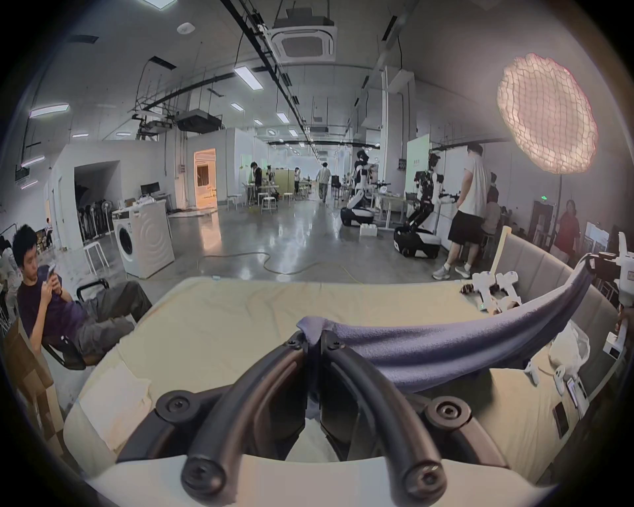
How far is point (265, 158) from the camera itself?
20.330 feet

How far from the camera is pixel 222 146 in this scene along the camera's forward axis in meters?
5.36

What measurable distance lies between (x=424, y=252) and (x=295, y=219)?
2.93m

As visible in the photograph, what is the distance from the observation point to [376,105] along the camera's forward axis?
4.89 metres

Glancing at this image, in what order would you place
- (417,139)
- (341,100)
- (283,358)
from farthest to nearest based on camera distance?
1. (341,100)
2. (417,139)
3. (283,358)

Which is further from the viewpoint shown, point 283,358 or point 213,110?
point 213,110

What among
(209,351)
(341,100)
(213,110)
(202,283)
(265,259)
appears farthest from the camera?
(341,100)

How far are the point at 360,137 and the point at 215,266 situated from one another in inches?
256.52

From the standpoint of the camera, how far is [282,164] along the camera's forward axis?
20.605 feet

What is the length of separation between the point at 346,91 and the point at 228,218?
19.686 ft

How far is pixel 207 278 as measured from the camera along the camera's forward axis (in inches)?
36.11

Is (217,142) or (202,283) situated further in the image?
(217,142)

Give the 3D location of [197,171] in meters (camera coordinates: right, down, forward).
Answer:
(-4.603, -3.181, 5.762)

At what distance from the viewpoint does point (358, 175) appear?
354.6 cm

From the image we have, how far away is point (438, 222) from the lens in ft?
9.89

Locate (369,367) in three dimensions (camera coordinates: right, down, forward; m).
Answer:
(0.022, 0.048, 0.068)

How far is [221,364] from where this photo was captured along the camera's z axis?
45.6 centimetres

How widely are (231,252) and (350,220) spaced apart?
2424 mm

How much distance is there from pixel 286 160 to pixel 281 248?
16.146ft

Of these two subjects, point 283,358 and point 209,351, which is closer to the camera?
point 283,358

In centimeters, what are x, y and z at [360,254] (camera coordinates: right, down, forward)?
(58.8, 1.3, 251.9)

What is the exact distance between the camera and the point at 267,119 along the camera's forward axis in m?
5.75

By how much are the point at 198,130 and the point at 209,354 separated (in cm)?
739.9
